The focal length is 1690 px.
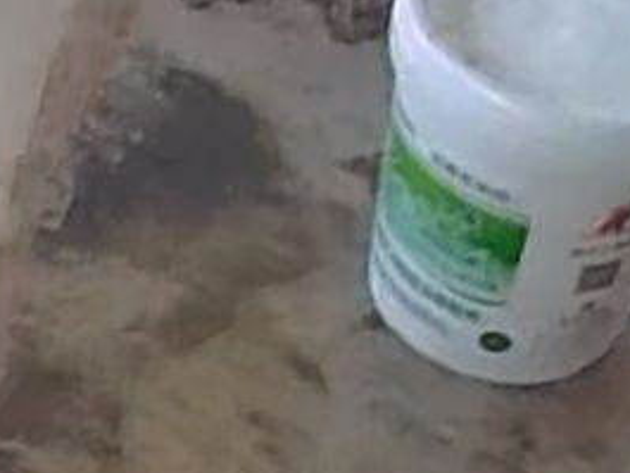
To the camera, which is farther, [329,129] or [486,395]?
[329,129]

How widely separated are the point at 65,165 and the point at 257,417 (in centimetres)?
36.8

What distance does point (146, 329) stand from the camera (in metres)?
1.55

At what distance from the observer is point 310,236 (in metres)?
1.74

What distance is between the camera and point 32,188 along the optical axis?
1638 millimetres

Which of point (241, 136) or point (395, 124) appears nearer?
point (395, 124)

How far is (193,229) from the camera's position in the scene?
5.685 ft

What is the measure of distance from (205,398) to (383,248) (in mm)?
209

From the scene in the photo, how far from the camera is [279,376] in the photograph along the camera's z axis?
5.066 ft

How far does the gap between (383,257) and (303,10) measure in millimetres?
477

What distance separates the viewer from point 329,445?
1.51 m

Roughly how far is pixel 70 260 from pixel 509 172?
41.7 cm

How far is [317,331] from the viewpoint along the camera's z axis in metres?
1.58

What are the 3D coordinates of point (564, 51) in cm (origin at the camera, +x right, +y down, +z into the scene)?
(21.2, -15.9, 147.0)

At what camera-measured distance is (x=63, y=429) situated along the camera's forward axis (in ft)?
4.80

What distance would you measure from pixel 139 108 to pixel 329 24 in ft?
0.89

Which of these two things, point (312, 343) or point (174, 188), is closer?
point (312, 343)

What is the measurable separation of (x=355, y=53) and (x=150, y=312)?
17.92 inches

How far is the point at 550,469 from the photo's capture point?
155.6 cm

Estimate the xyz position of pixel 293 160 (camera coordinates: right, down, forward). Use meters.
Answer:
(-0.023, -0.080, 1.792)

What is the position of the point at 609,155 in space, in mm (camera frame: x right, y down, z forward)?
(247, -69, 1460)
